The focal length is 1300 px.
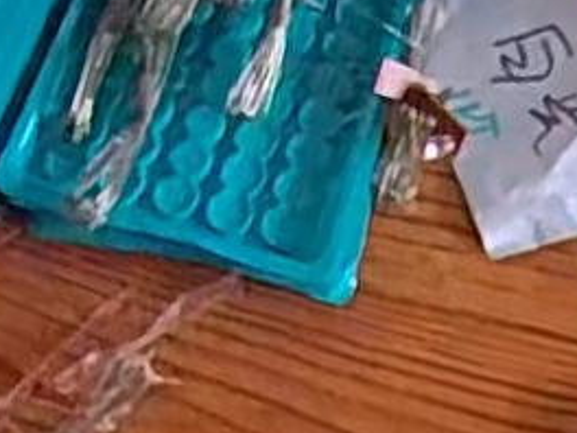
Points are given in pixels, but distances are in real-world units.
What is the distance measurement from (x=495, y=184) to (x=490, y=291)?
0.031 m

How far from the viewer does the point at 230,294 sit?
36.7cm

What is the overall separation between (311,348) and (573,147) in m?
0.094

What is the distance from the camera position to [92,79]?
356mm

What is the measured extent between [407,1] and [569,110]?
56mm

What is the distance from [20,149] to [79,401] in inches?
2.75

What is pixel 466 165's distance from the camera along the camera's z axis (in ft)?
1.211

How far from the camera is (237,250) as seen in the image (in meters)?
0.348

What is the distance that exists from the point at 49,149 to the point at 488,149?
124 mm

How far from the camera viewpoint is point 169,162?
0.353 m

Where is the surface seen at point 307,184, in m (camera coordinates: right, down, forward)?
(0.005, -0.009, 0.353)

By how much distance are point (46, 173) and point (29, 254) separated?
29mm

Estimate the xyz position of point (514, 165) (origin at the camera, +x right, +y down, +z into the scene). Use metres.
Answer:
(0.064, -0.015, 0.369)

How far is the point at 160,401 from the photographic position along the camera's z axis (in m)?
0.355

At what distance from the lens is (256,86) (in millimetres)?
353

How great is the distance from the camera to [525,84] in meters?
0.377

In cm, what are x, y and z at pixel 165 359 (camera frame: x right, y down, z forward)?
(-3.4, 3.9, 35.7)

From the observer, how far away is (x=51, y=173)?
14.06 inches
